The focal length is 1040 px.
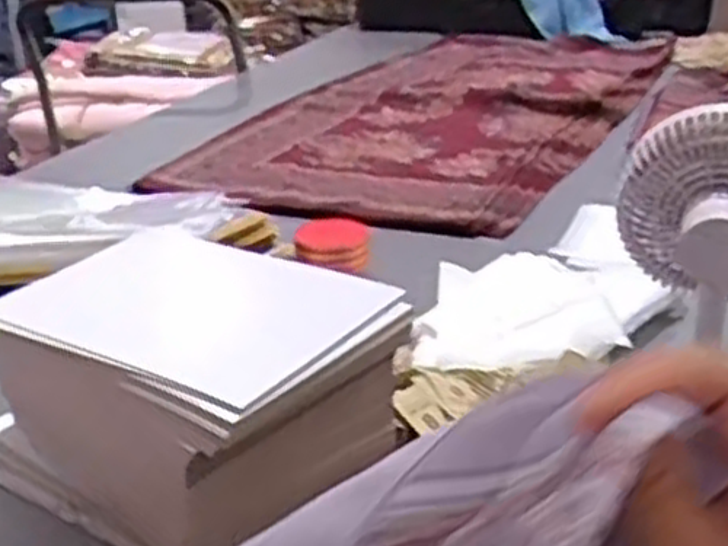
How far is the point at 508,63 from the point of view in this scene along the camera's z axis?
6.832 ft

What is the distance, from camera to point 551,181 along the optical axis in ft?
4.770

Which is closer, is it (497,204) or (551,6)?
(497,204)

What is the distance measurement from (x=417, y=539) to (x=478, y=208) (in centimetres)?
106.1

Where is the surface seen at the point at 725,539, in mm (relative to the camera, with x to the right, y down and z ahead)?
(97, 71, 282)

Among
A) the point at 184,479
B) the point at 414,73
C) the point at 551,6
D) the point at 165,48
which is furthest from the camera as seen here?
the point at 165,48

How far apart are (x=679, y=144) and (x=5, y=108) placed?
2267mm

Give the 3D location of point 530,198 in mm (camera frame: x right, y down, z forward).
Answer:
(220, -98, 1383)

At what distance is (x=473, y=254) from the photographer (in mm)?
1291

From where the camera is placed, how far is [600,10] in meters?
2.255

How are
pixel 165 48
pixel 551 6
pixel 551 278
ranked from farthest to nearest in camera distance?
pixel 165 48 > pixel 551 6 > pixel 551 278

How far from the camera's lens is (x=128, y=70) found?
246.1 centimetres

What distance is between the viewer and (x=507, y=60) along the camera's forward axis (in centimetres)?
210.5

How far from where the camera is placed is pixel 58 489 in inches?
32.05

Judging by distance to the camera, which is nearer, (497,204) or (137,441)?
(137,441)

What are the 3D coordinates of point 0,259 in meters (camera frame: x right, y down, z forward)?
(-0.390, -0.014, 1.105)

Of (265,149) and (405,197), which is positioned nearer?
(405,197)

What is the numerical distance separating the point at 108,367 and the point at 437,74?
54.60 inches

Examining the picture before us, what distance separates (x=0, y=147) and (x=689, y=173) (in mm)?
2270

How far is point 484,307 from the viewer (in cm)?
109.0

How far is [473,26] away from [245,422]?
1.893 meters

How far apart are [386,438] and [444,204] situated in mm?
625

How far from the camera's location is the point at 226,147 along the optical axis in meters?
1.624
